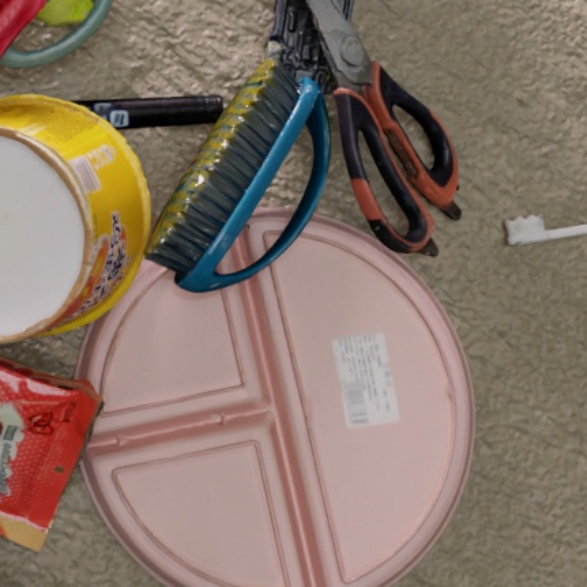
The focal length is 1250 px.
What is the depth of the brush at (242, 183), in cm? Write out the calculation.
Edges: (315, 82), (187, 290)
Physical size parallel to the image plane ≈ 13.6 cm
Apparent size = √((315 − 187)² + (290 − 82)²) = 244 px
Depth = focal length × physical size ÷ apparent size = 1250 × 13.6 ÷ 244 = 69.7 cm
